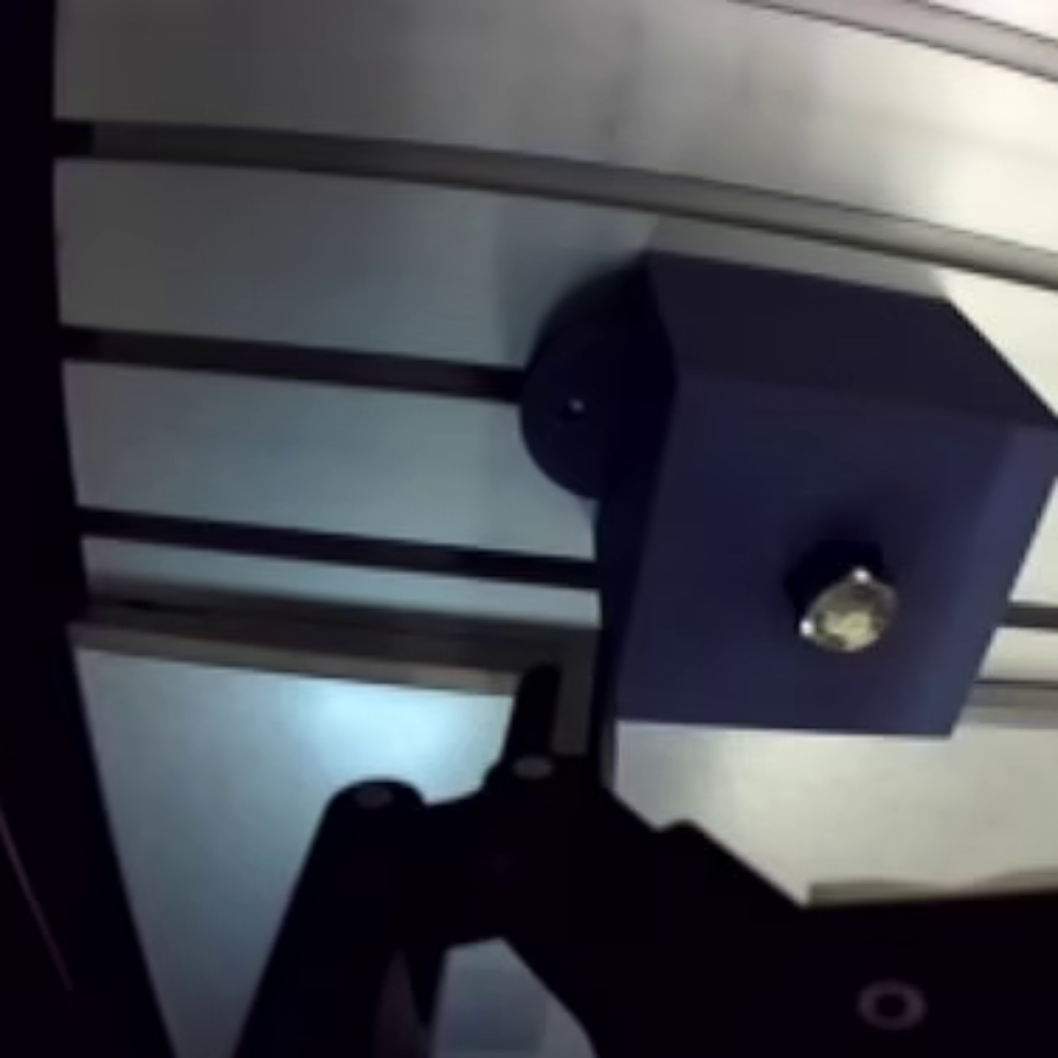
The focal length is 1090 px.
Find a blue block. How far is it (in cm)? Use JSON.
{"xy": [733, 451], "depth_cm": 18.3}
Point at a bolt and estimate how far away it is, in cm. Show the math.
Location: (845, 606)
Edge pixels: (826, 649), (874, 576)
Span in pixels = sqrt((874 - 826)**2 + (649 - 576)**2) = 87 px
True span ~ 1.6 cm
Distance = focal length * true span / span in pixels = 1090 * 1.6 / 87 = 20.0 cm
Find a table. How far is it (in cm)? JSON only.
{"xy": [322, 130], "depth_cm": 20.9}
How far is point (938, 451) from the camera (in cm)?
18.8
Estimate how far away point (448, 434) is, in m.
0.252
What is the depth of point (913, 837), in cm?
33.1
